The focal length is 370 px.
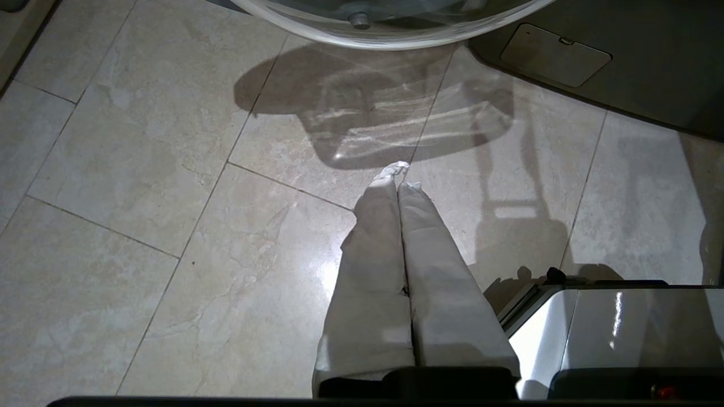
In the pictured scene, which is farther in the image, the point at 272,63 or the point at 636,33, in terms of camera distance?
the point at 272,63

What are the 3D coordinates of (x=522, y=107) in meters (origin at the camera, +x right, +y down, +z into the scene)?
(0.327, -0.208, 0.746)

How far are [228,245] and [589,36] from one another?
71.6 centimetres

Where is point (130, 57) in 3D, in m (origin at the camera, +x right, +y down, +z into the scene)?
(-0.477, -0.317, 0.761)

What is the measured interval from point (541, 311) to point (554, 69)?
0.482 meters

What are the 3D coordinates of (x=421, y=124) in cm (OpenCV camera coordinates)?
(12.1, -17.1, 73.9)

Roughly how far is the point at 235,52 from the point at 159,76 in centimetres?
16.1

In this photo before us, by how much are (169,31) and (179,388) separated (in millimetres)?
706

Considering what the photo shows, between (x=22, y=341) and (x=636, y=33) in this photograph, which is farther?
(x=22, y=341)

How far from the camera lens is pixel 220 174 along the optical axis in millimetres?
720

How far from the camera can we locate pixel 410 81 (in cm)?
75.5

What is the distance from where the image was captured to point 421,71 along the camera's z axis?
2.489 ft

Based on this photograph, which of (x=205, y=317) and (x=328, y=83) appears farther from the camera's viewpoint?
(x=328, y=83)

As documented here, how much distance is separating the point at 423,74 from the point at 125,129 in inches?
24.01

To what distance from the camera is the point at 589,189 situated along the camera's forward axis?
0.717m

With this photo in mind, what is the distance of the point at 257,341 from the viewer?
0.668 metres

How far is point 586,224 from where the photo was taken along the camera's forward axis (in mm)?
704

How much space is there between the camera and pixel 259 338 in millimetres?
669

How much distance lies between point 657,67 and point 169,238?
90.2cm

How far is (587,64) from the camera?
645mm

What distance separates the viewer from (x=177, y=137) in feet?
2.403
